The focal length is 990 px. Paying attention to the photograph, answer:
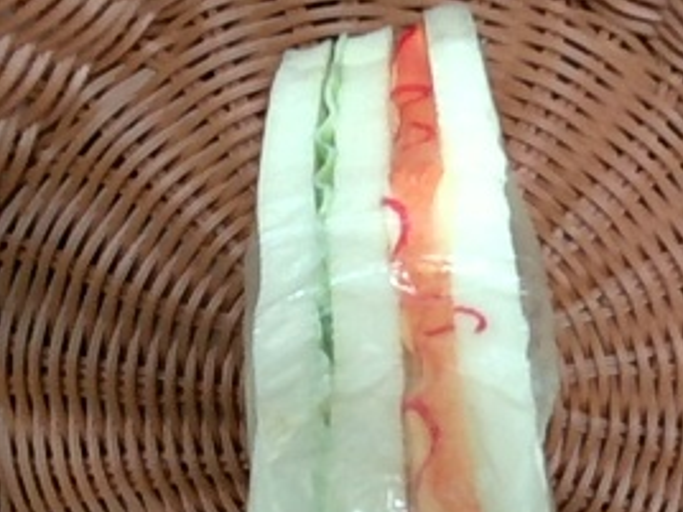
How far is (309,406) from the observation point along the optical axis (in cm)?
16.3

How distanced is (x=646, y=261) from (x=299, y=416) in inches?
4.70

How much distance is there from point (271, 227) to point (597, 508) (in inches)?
4.99

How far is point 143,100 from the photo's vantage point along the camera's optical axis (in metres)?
0.258

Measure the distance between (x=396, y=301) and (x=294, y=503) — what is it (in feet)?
0.121

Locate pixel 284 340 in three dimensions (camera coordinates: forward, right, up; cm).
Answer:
(17.1, -0.9, -1.5)

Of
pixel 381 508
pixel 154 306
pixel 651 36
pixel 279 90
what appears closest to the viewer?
pixel 381 508

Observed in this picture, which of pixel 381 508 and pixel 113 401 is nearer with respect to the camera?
pixel 381 508

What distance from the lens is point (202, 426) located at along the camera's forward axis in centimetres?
26.4

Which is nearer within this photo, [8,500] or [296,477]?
[296,477]

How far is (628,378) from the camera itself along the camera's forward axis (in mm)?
248

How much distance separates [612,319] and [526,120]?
55 mm

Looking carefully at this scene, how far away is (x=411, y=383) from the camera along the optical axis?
16.0cm

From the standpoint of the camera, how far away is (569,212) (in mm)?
246

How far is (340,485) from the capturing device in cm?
15.4

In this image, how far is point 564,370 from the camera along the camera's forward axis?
0.815ft

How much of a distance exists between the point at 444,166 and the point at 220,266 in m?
0.096

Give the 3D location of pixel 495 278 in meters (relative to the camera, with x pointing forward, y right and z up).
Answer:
(0.168, 0.027, -0.004)

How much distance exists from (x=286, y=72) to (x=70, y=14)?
61 mm

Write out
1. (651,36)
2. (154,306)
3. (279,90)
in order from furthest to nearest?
1. (154,306)
2. (651,36)
3. (279,90)

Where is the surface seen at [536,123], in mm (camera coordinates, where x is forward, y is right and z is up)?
(245, 49, 33)

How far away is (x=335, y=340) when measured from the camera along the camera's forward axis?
0.167m

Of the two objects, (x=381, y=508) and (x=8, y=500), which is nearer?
(x=381, y=508)
